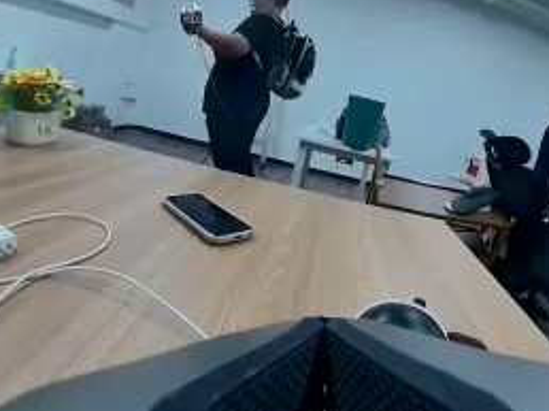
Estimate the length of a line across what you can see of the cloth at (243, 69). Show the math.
True span ≈ 59.9 cm
Edges: (230, 116), (260, 16)
Span in the image = √((260 − 230)² + (116 − 16)²) = 104 px
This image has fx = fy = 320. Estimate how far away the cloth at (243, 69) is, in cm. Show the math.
Depth = focal length × true span / span in the image = 320 × 59.9 / 104 = 184.3 cm
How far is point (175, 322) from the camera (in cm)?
25.8
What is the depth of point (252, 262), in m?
0.394
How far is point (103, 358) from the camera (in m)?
0.194
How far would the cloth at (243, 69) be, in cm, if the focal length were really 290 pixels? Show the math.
Depth = focal length × true span / span in the image = 290 × 59.9 / 104 = 167.0 cm
